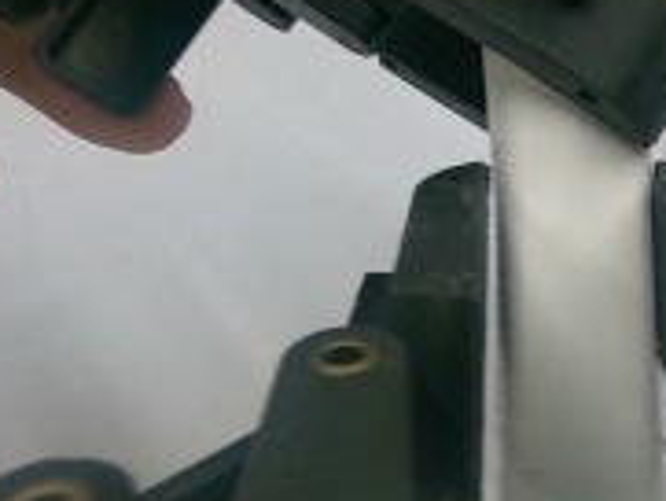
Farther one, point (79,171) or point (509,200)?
point (79,171)
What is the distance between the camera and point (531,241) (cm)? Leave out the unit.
8.0
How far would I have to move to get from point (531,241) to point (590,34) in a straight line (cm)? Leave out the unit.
2.7
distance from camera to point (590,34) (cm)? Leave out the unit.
8.7
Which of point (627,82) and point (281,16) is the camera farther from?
point (281,16)
